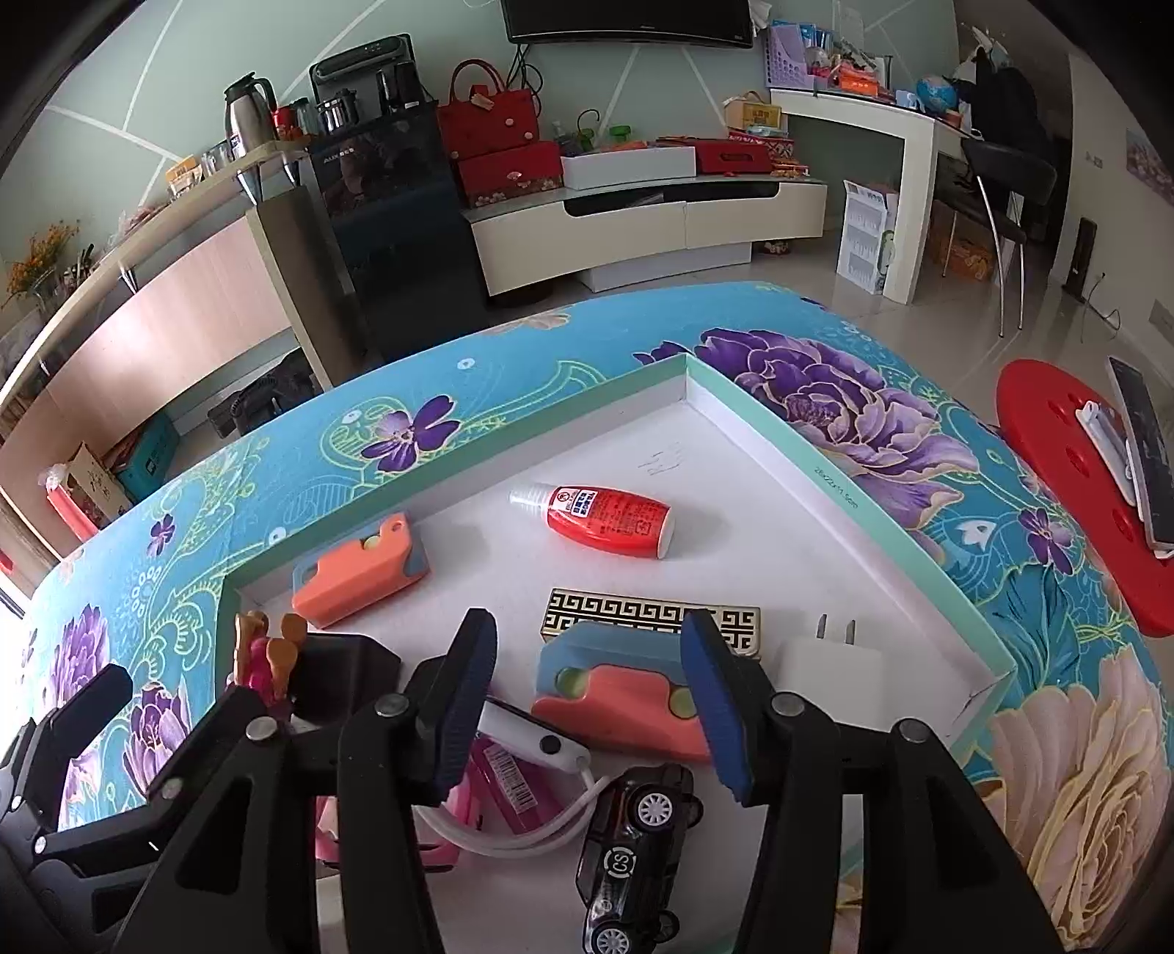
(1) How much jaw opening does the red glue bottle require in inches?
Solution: 1.0
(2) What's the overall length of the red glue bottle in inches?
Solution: 3.0
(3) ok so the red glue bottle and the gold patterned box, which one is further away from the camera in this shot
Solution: red glue bottle
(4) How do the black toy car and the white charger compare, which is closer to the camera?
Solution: black toy car
